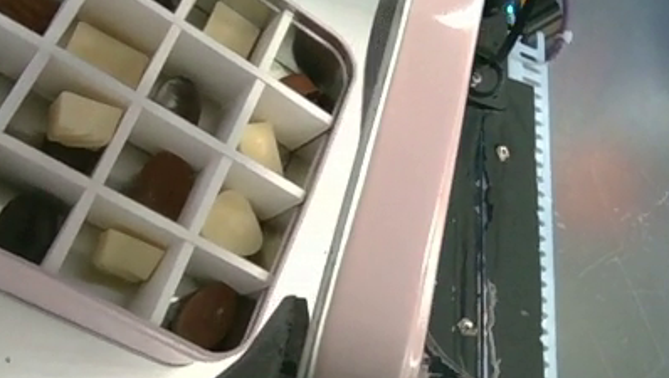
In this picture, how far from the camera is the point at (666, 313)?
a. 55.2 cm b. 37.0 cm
a. 55.2 cm
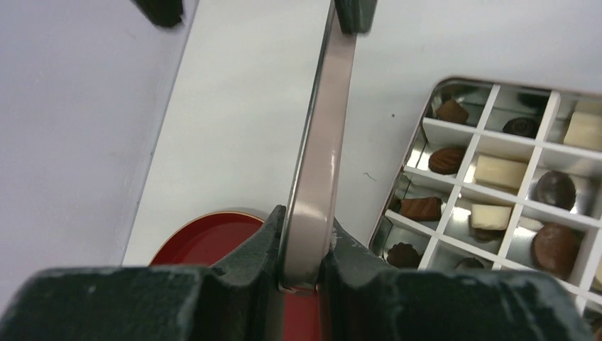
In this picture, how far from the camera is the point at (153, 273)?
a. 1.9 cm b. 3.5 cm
b. 3.5 cm
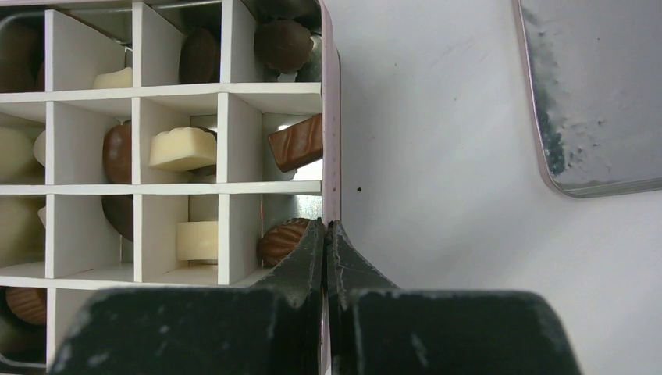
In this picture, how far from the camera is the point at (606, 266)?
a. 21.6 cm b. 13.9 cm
a. 21.6 cm
